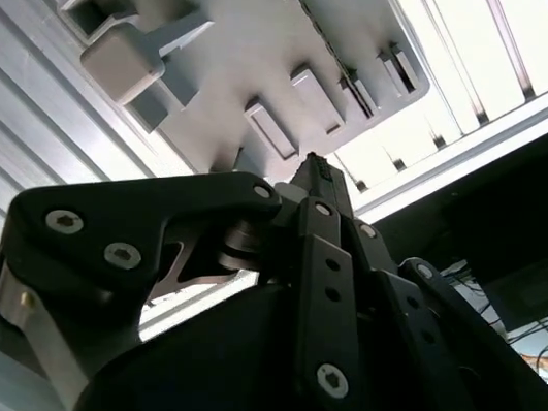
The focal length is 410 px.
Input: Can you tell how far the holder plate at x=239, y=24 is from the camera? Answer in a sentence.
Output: The scene depth at the holder plate at x=239, y=24 is 31.1 cm.
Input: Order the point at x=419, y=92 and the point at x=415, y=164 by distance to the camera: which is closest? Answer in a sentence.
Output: Looking at the point at x=419, y=92 and the point at x=415, y=164, the camera sits closer to the point at x=419, y=92.
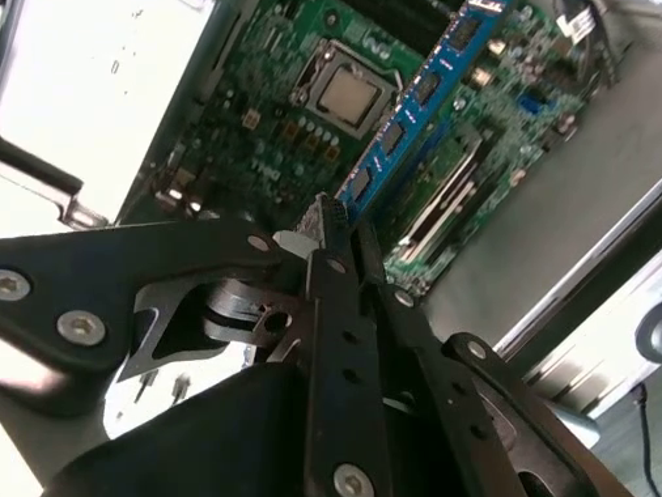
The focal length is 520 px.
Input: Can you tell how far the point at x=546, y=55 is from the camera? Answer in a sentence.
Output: The scene depth at the point at x=546, y=55 is 38.3 cm.
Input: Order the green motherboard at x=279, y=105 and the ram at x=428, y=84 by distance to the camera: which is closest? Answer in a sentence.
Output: Looking at the green motherboard at x=279, y=105 and the ram at x=428, y=84, the camera sits closer to the ram.
